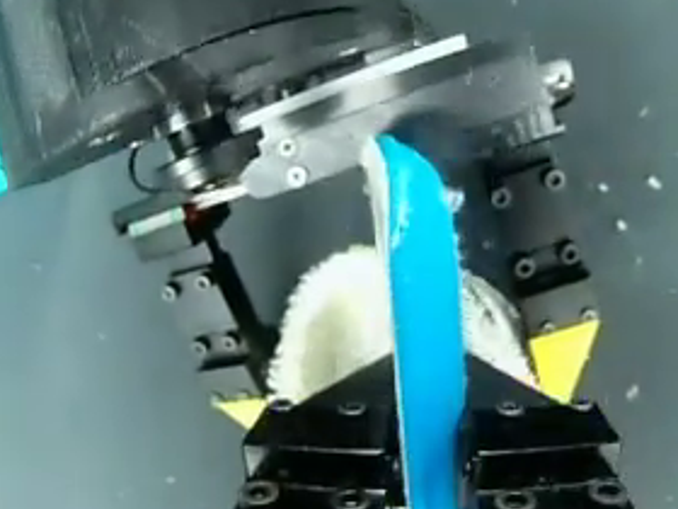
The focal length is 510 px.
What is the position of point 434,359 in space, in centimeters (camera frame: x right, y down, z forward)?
(1.7, 1.9, 9.0)

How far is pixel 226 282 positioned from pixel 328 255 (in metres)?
0.05

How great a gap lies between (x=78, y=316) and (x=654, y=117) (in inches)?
10.74

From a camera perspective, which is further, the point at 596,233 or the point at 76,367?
the point at 76,367

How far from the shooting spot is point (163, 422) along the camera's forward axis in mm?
209

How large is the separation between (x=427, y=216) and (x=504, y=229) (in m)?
0.04

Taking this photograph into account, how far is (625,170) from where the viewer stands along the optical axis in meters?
0.16

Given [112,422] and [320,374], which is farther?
[112,422]

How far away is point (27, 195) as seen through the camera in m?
0.27

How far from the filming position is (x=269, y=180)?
0.389 feet

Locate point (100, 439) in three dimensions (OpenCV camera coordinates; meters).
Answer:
(-0.119, 0.093, 0.221)

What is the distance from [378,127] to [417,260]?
0.03 m

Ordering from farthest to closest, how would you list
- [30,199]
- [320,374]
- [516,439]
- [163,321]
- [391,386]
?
[30,199], [163,321], [320,374], [391,386], [516,439]

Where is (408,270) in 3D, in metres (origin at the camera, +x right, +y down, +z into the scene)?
(0.012, 0.003, 0.092)

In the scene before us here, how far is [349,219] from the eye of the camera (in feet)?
0.63

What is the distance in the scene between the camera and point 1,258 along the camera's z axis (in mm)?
270

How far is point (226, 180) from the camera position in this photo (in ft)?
0.42

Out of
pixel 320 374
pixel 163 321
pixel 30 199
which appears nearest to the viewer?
pixel 320 374

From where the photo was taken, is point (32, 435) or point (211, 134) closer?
point (211, 134)

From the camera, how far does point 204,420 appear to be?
20.2 cm

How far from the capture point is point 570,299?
121 millimetres

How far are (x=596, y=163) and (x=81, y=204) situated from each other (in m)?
0.24

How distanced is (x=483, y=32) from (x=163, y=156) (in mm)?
155
